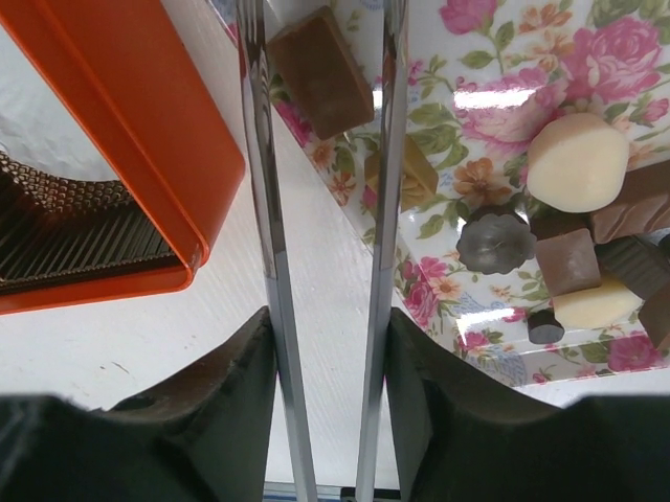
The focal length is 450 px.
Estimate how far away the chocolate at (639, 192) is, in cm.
17.0
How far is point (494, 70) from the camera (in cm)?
14.5
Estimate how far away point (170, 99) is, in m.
0.142
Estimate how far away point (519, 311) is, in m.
0.232
